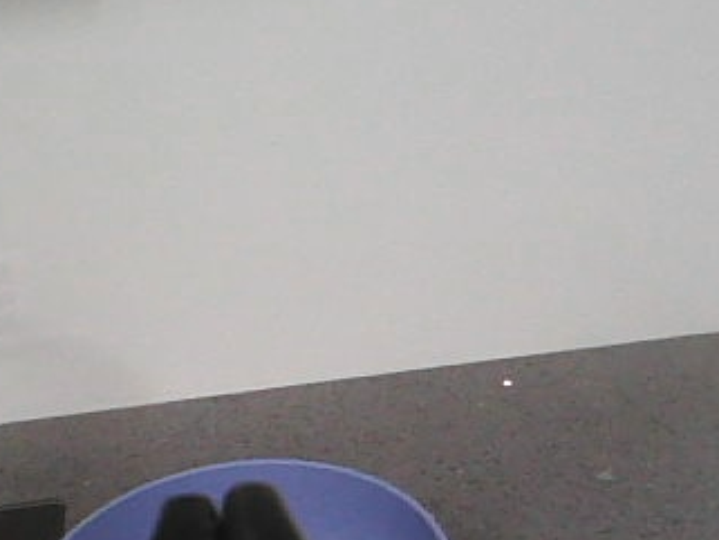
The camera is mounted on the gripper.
The distance between the camera and the spot at pixel (679,34) comes out to 60.8 cm.
From the lens, the spot at pixel (54,525) is about 52.9 cm away.
As the crow flies, the spot at pixel (54,525) to the spot at pixel (310,117) is 26.0 cm.
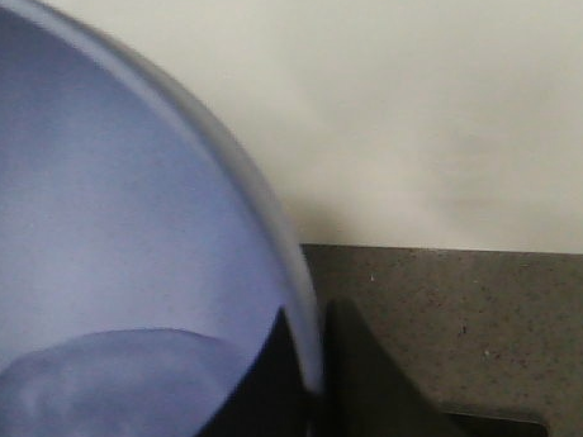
The distance between the camera and the spot at pixel (515,290) comes out to 36.9 cm.
From the lens, the spot at pixel (432,228) is about 39.6 cm away.
As the crow flies, the spot at pixel (498,95) to the spot at pixel (448,346) is 14.6 cm.
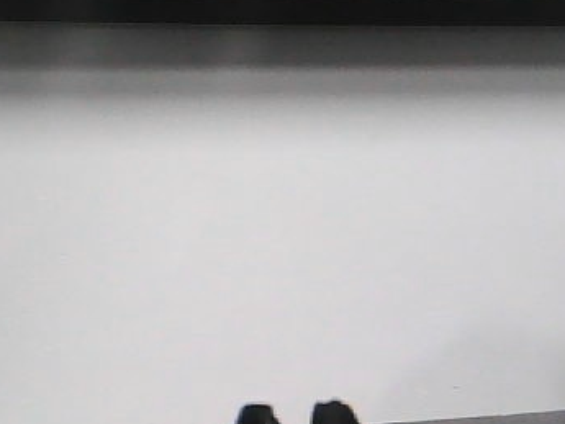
The distance between the camera and the spot at pixel (354,13) comes out to 51.5 cm.
From the lens, the spot at pixel (320,380) is about 62.3 cm away.
As the crow flies, the spot at pixel (272,162) to the spot at pixel (7,49) is 19.3 cm.
